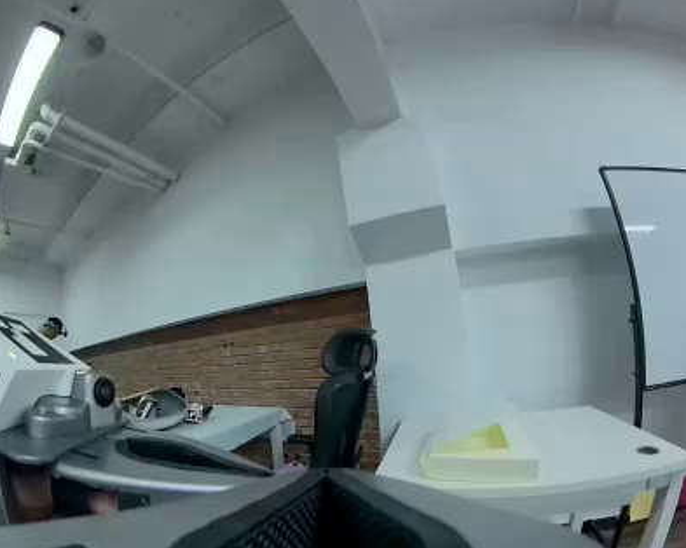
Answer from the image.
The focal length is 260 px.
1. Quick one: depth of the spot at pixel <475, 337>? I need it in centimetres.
112.8
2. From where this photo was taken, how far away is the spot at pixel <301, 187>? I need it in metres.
1.536
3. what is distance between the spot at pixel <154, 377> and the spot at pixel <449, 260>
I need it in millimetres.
2442
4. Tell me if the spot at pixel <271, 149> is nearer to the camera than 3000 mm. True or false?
True
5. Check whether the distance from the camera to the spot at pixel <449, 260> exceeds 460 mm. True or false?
True
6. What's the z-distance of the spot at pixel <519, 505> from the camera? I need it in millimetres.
339
